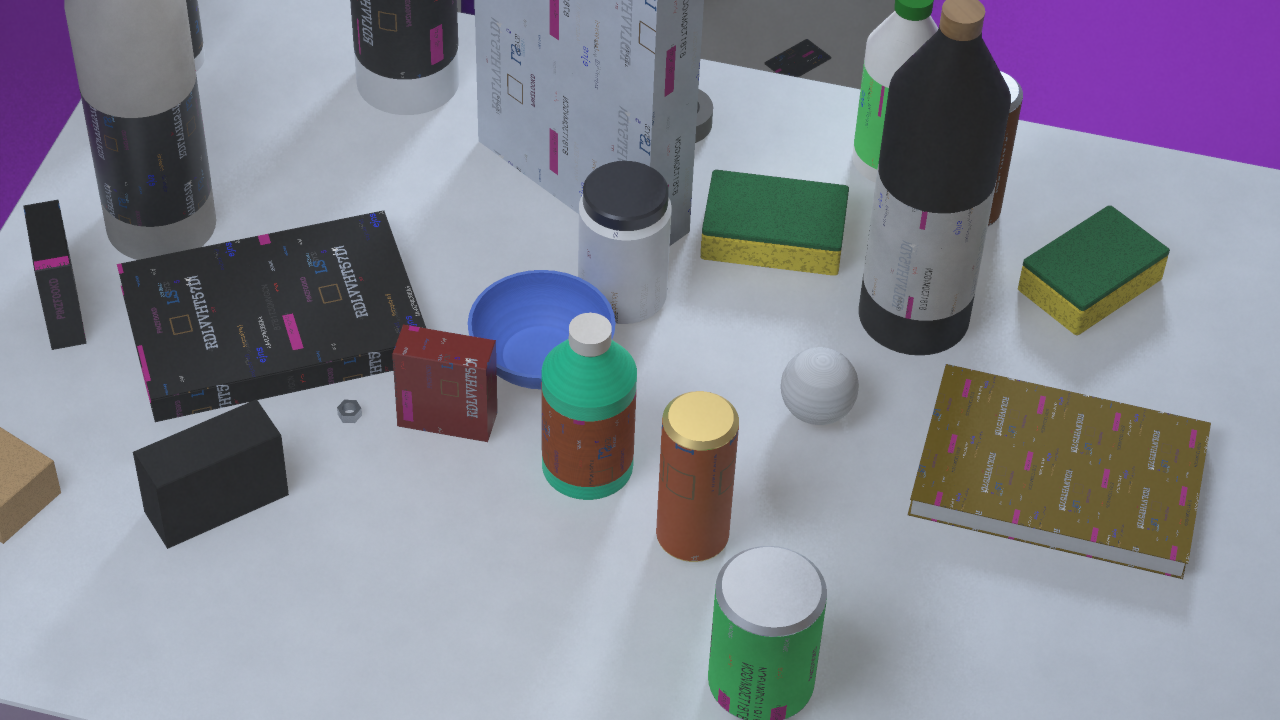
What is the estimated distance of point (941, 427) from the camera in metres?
1.848

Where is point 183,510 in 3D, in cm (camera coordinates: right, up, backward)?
(-32.4, -10.7, -175.5)

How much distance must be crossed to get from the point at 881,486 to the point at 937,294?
0.510ft

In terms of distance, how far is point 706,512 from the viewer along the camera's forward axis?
1735 millimetres

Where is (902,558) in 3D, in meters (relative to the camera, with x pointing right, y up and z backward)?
(0.190, -0.144, -1.789)

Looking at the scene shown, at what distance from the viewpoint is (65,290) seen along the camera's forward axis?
185.7 centimetres

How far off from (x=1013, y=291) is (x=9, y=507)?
79.2cm

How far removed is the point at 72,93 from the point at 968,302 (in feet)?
6.328

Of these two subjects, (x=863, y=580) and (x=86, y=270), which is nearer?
(x=863, y=580)

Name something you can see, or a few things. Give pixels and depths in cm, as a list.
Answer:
- sponge (774, 222): 196.6 cm
- bottle (588, 411): 174.2 cm

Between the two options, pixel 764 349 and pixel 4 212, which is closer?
pixel 764 349

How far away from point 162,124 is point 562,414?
0.389 m

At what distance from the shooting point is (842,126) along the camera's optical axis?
2.095 meters

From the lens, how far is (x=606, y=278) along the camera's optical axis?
74.51 inches

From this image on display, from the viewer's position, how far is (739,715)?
1.685 m

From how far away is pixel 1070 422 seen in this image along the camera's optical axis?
185.5cm

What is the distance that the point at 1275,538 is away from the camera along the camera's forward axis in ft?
5.941

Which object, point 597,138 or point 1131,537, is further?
point 597,138
